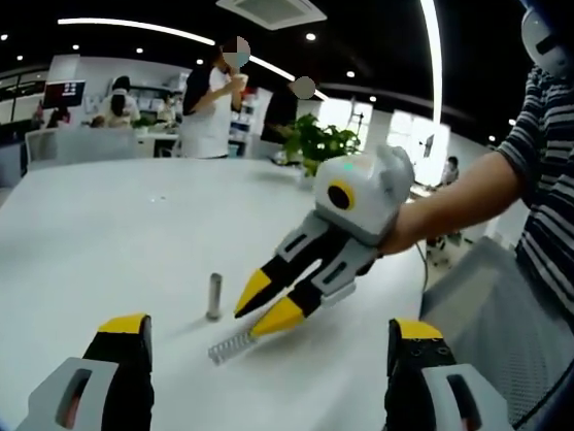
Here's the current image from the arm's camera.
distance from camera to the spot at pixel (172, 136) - 256.0 cm
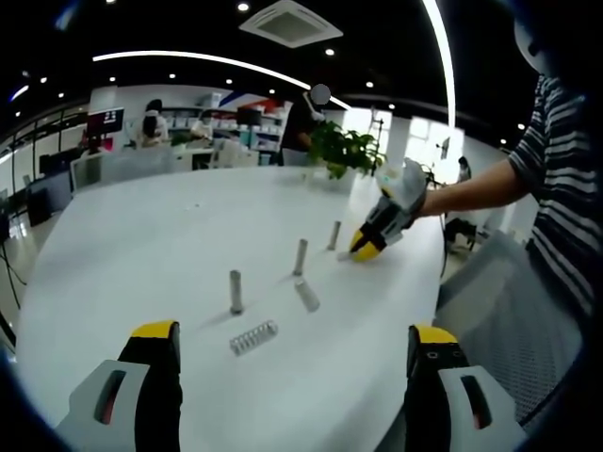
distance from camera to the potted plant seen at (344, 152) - 82.6 cm
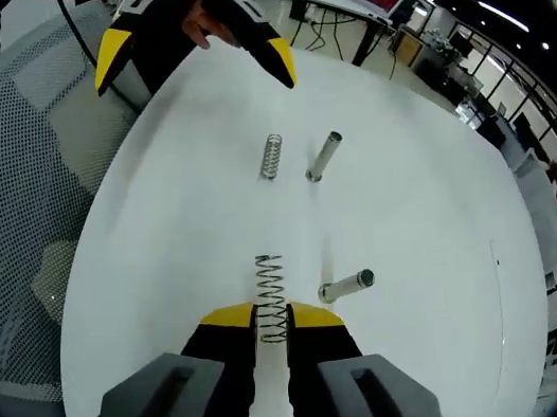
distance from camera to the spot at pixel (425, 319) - 17.5 cm
